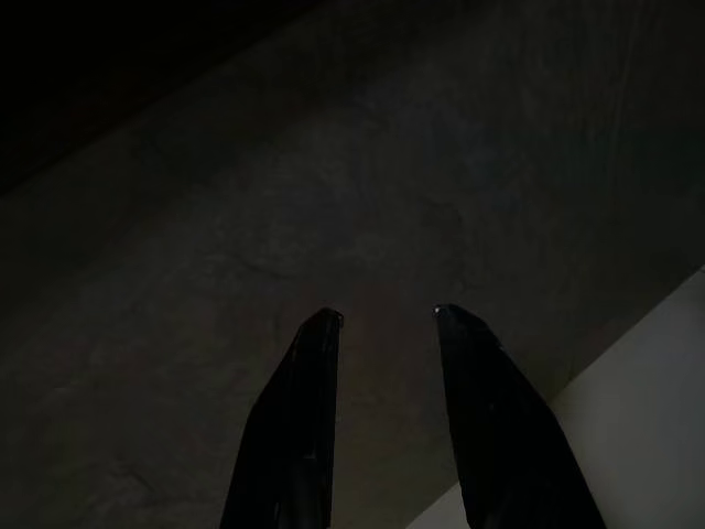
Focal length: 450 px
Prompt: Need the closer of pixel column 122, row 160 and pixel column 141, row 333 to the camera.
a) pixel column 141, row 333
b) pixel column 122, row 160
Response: b

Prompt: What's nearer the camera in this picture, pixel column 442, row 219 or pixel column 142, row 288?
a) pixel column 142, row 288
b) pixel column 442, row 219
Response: a

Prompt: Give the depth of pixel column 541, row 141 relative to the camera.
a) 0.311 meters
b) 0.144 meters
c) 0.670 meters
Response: a

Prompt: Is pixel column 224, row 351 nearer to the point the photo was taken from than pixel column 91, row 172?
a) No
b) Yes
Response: a

